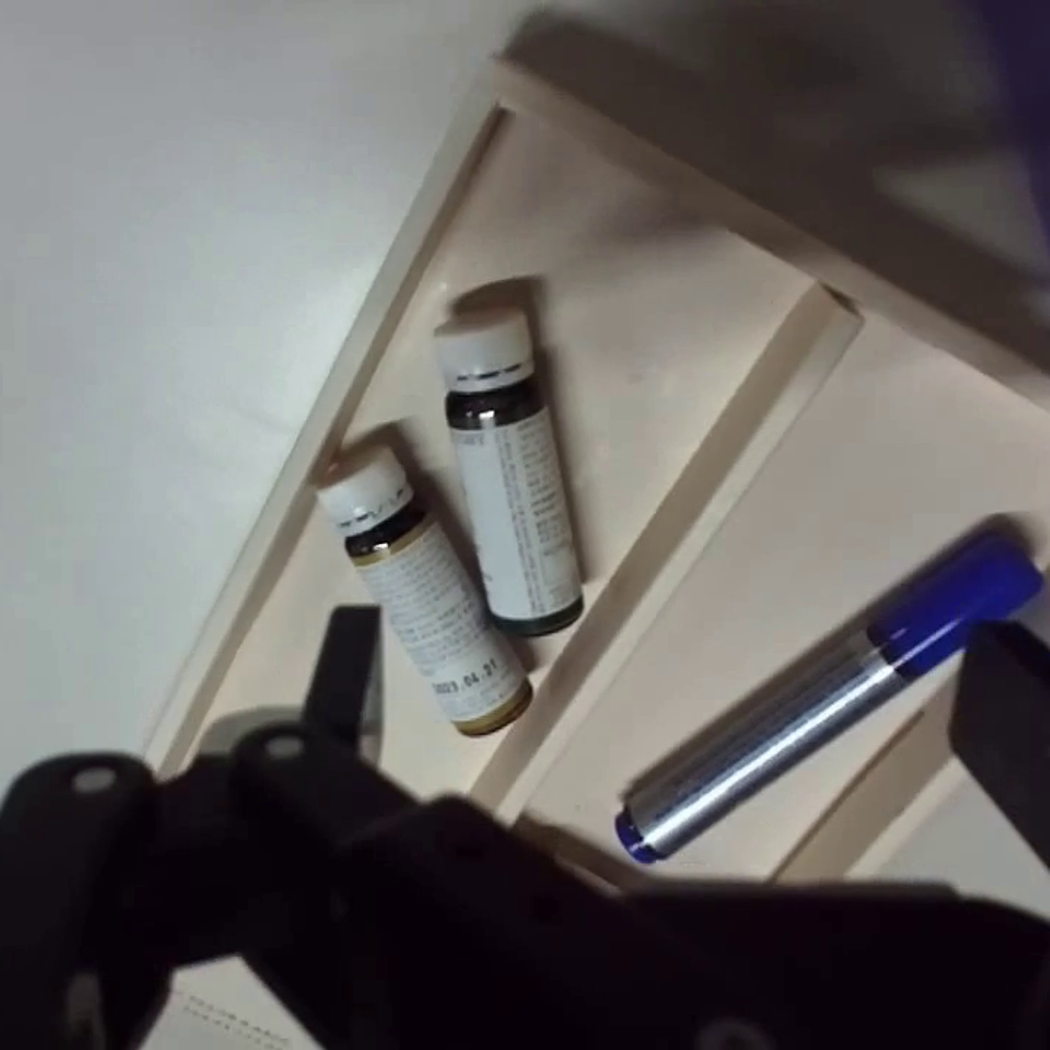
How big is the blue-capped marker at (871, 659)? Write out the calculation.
True span ~ 12.9 cm
Endpoints: (620, 837), (1024, 552)
Span in the image = sqrt((1024 - 620)**2 + (837 - 552)**2) = 494 px
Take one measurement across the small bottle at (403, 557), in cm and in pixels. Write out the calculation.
True span ~ 8.0 cm
Endpoints: (345, 462), (505, 725)
Span in the image = sqrt((505 - 345)**2 + (725 - 462)**2) = 308 px
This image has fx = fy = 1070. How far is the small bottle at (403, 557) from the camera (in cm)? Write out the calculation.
Distance from the camera = focal length * true span / span in the image = 1070 * 8.0 / 308 = 27.8 cm
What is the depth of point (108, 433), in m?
0.28
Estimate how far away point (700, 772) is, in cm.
28.7
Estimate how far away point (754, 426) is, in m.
0.25
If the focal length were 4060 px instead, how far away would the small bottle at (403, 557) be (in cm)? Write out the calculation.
Distance from the camera = focal length * true span / span in the image = 4060 * 8.0 / 308 = 105.5 cm
